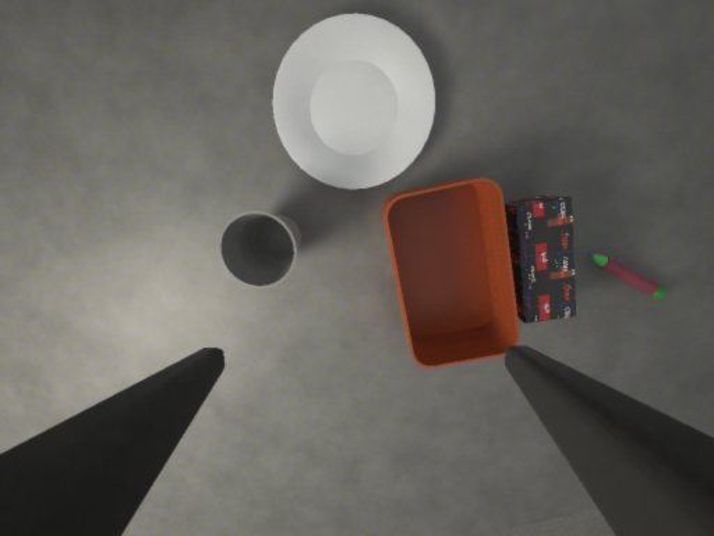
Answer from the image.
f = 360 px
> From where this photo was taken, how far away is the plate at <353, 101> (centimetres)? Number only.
41
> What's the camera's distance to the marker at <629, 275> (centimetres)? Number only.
44
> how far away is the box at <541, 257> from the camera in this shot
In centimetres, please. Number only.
39
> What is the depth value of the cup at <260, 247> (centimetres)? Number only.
45
